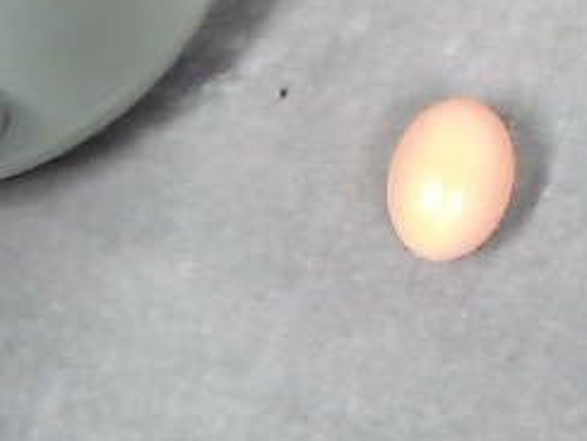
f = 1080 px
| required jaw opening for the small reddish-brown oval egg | 1.8 inches |
